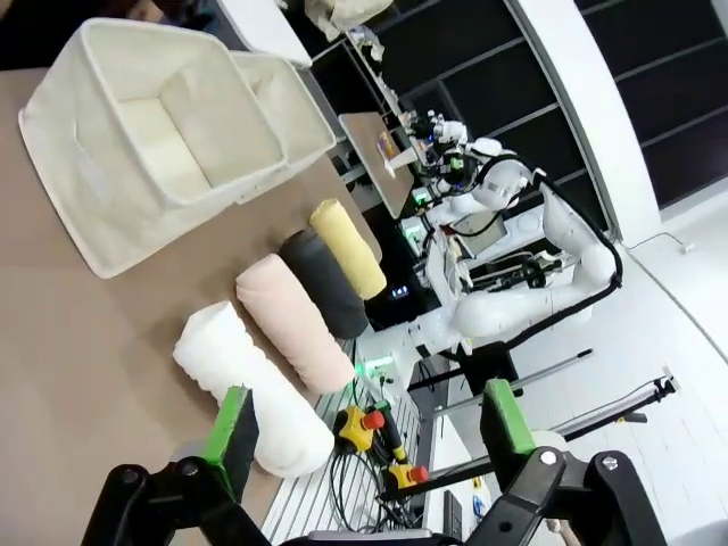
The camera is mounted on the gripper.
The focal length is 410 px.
Question: For my depth test, please say which of the point at <516, 76> and the point at <280, 364> is the farther object.
Answer: Looks like the point at <516, 76>.

Question: Which one is farther, camera-wise: the point at <700, 331> or the point at <265, 245>?
Answer: My answer is the point at <700, 331>.

Question: In this picture, how far from the camera is the point at <551, 76>? No need to be exact.
Answer: The camera is 3.7 meters from the point at <551, 76>.

Question: Find the depth of the point at <680, 80>. No need to be exact.
Answer: 3.1 meters from the camera.

Question: Depth estimate for the point at <598, 383>, please. No need to be exact.
Answer: 2.6 meters or so.

